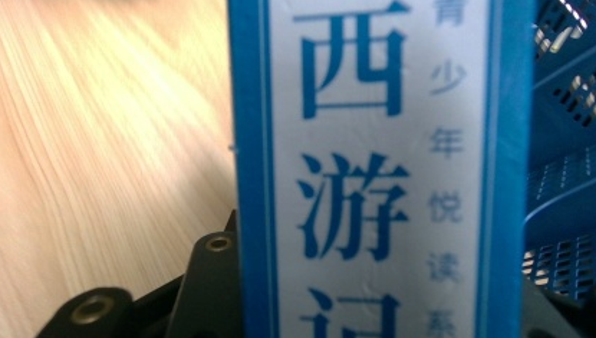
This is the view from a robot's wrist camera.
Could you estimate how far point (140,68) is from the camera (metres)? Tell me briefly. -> Seen from the camera, point (140,68) lies at a depth of 0.227 metres.
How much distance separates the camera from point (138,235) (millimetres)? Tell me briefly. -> The camera sees point (138,235) at a depth of 173 millimetres.
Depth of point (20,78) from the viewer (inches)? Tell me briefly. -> Point (20,78) appears at a camera distance of 7.0 inches.
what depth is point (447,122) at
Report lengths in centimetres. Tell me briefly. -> In camera coordinates, point (447,122) has a depth of 4.5 centimetres.
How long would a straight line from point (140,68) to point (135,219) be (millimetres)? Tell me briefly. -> The vector from point (140,68) to point (135,219) has a length of 116 millimetres.
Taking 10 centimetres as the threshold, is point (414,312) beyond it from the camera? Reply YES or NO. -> NO.
